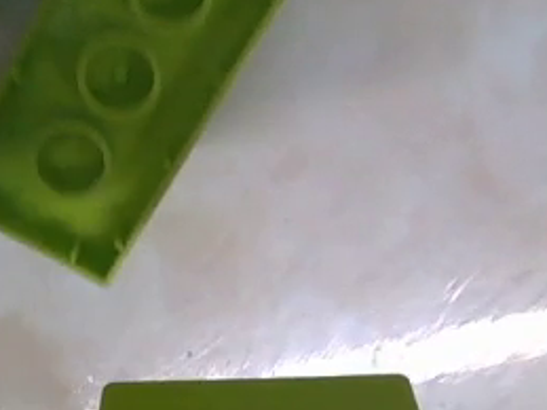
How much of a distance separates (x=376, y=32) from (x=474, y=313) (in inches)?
2.33

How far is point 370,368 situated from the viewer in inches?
6.55

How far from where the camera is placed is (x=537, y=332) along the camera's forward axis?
0.169m

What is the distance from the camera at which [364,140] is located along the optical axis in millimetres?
153

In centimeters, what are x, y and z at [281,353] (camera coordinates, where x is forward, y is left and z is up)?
(16.3, -0.2, -2.9)

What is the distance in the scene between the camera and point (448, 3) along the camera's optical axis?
148 mm

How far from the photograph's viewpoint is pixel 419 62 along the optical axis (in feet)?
0.492

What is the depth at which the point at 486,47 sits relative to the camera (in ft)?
0.495

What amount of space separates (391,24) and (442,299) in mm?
54

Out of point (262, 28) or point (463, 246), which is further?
point (463, 246)

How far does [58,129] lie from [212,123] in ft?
0.093

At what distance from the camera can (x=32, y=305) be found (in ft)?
0.505

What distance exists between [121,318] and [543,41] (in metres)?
0.093

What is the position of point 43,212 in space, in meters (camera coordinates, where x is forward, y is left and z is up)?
(0.140, 0.039, -0.001)

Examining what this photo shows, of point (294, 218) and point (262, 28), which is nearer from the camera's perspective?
point (262, 28)

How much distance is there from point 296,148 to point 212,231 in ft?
0.071

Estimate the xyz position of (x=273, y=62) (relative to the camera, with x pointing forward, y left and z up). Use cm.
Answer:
(14.7, 0.0, 2.5)

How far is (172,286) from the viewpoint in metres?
0.156

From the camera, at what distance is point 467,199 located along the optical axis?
159 millimetres

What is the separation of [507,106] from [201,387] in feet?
0.300
